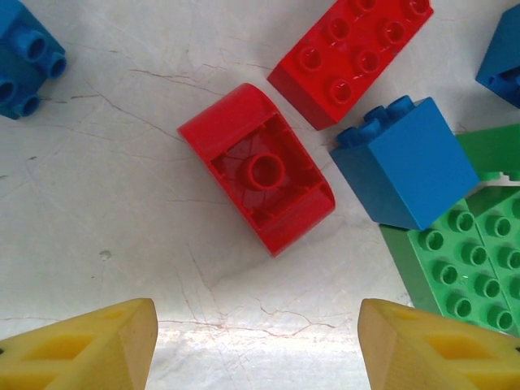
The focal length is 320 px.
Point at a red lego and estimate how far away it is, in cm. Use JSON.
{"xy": [242, 138], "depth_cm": 11.3}
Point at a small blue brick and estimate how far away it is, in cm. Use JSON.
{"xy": [403, 162], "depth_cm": 11.4}
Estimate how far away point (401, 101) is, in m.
0.119
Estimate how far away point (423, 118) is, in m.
0.114
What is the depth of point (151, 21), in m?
0.123
